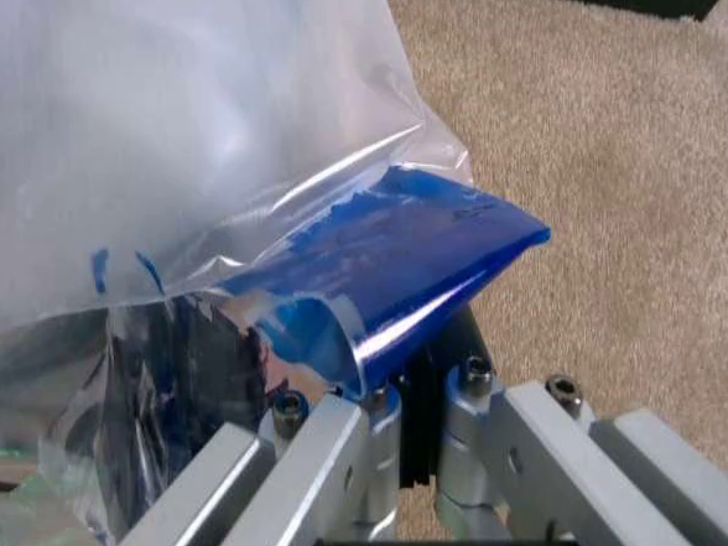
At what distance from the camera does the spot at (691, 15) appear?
Around 488mm.
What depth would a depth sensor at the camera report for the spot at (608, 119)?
Around 446mm.
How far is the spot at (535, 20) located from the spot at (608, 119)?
Around 121mm.
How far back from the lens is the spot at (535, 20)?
Around 475mm.
